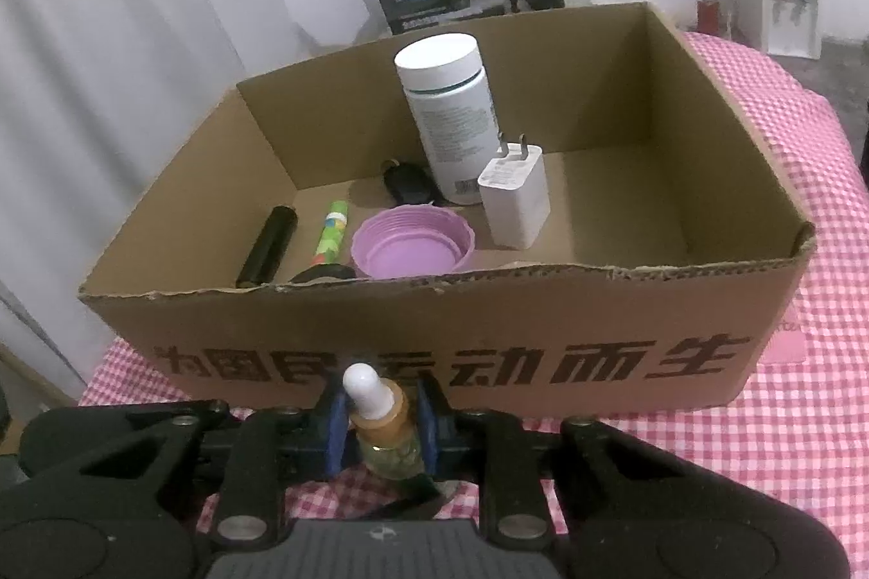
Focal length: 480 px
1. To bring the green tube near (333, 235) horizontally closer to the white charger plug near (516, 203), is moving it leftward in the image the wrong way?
yes
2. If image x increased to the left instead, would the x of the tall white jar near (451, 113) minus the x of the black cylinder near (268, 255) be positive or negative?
negative
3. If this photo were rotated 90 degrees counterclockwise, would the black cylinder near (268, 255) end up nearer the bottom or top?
bottom
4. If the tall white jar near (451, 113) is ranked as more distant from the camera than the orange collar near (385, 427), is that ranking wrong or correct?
correct
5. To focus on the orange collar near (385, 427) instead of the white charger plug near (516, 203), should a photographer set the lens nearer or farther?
nearer
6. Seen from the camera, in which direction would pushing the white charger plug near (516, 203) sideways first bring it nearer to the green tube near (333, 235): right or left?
left
